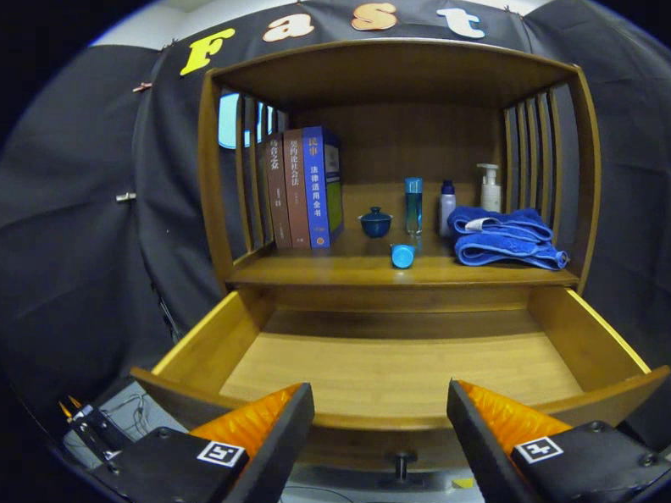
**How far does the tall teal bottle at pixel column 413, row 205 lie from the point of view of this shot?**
54.8 cm.

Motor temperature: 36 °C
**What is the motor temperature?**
36 °C

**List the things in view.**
Books, a small lidded pot, a light blue cup-like item, bottles, blue cloth, a wooden shelf with an open drawer, colorful letters, dark fabric and gripper fingers.

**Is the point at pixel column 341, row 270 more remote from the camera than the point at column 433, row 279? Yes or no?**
Yes.

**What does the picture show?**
A robot gripper faces a wooden shelf unit holding books, bottles and blue towels, with an open, empty drawer below.

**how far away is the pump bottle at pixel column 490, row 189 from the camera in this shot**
50.4 cm.

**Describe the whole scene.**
A wooden unit stands in front of dark fabric, with colorful letters spelling "Fast" above it. Its shelf holds three books, a small dark teal lidded pot, a light blue cup-like item, some bottles and folded blue cloth. The drawer below is pulled open and empty, and two gripper fingers with orange inner surfaces reach in from the bottom.

